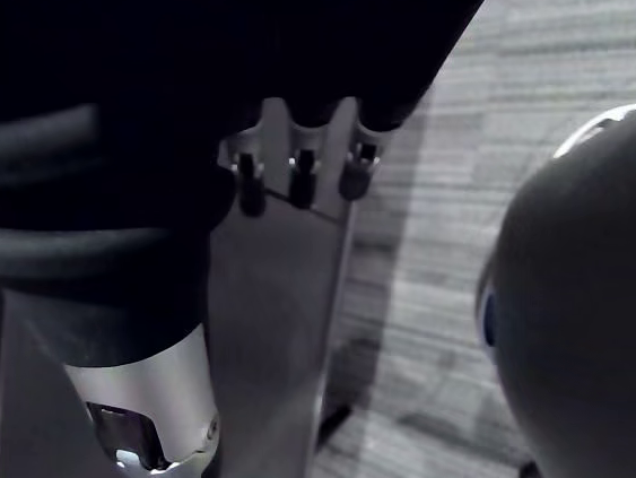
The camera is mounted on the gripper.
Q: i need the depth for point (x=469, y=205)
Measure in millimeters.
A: ~518 mm
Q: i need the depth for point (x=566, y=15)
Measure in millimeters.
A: ~482 mm
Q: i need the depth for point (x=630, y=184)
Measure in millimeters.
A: ~119 mm
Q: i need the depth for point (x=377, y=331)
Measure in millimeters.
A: ~572 mm
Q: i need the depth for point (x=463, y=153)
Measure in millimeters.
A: ~528 mm
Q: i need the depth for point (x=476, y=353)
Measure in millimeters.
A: ~500 mm
